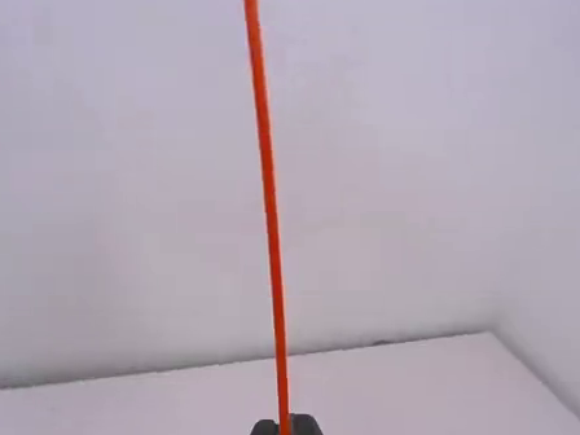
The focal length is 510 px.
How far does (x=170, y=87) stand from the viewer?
43.5 cm

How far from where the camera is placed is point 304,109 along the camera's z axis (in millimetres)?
504

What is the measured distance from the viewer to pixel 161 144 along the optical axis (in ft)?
1.492

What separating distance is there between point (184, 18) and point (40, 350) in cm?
34.8

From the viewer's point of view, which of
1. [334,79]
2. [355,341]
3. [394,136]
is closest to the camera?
[334,79]

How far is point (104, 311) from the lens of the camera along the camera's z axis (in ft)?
1.680

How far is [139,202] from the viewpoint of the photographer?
0.472 m

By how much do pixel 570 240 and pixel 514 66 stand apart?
1.009ft

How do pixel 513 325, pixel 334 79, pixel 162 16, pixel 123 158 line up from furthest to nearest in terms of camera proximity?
pixel 513 325 > pixel 334 79 > pixel 123 158 > pixel 162 16

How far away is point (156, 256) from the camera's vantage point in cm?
50.9

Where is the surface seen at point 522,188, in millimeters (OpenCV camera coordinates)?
(328, -40, 725)

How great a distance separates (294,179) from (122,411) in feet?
0.977

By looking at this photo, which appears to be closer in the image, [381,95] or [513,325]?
[381,95]

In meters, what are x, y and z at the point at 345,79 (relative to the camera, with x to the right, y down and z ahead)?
(0.053, -0.133, 0.508)

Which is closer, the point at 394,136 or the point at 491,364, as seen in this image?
the point at 394,136

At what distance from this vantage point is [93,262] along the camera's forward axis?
480mm

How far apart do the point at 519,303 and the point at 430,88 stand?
0.449 metres

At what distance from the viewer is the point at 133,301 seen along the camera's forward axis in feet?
1.713

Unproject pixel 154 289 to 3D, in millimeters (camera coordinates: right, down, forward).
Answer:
(-142, 76, 527)

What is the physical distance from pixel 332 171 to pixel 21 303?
0.338 m

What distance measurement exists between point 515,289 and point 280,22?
0.611 metres

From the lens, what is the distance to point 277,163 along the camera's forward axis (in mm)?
521

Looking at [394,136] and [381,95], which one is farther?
[394,136]
